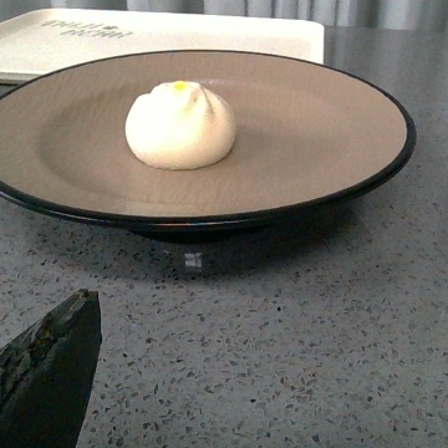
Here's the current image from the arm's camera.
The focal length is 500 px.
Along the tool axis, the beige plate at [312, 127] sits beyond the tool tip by 8 in.
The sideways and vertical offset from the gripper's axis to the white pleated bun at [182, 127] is 2 in to the left and 1 in down.
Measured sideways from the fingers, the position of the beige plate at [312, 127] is 1 in to the right.
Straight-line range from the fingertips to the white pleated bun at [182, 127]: 6 in.
